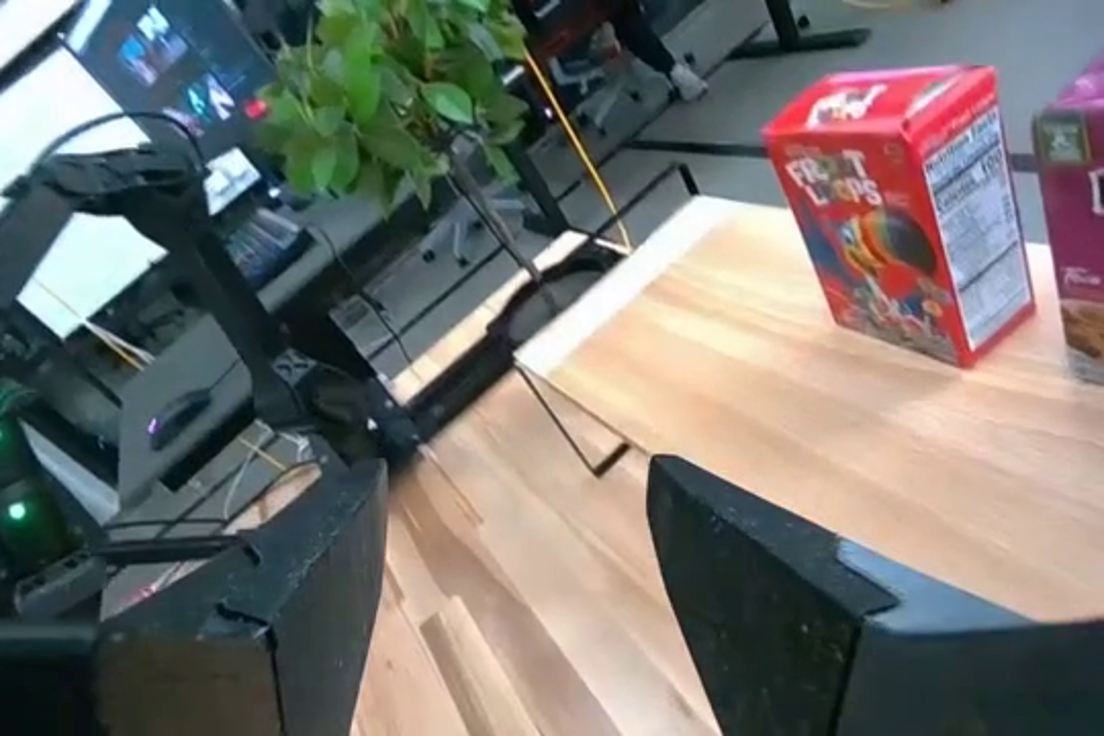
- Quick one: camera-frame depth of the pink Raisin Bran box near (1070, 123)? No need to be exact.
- Estimated at 20 cm.
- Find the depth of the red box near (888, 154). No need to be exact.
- Estimated at 25 cm.
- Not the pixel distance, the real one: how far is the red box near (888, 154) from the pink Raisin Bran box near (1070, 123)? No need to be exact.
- Around 5 cm.
